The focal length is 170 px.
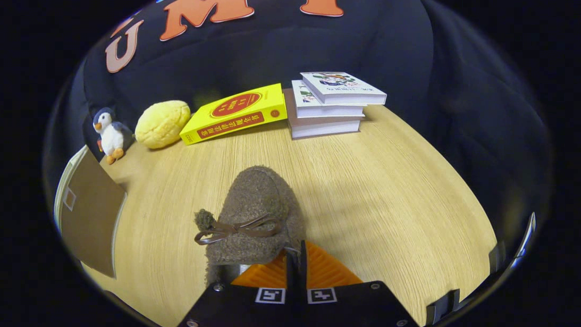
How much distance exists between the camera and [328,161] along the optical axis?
11.91 inches

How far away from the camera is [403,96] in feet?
1.996

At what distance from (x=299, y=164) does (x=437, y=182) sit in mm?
257

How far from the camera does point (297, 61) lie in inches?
19.92

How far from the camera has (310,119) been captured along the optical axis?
0.358 metres

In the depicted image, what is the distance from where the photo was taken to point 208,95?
0.557 meters

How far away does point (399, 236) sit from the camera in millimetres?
168

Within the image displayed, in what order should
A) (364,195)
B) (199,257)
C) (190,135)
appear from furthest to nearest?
(190,135), (364,195), (199,257)

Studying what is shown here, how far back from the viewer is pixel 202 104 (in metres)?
0.580

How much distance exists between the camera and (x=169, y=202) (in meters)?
0.252

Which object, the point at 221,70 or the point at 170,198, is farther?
the point at 221,70

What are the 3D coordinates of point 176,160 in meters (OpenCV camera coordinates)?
(-0.268, -0.012, 0.347)

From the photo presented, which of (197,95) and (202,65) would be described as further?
(197,95)

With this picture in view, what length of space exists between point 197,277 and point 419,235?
0.289 meters

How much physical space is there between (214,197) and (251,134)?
203 mm

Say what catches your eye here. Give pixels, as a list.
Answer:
- fuzzy brown shoe (253, 212)

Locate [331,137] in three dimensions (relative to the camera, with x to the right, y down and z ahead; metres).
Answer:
(0.090, -0.066, 0.369)

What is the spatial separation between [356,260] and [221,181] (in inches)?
9.80
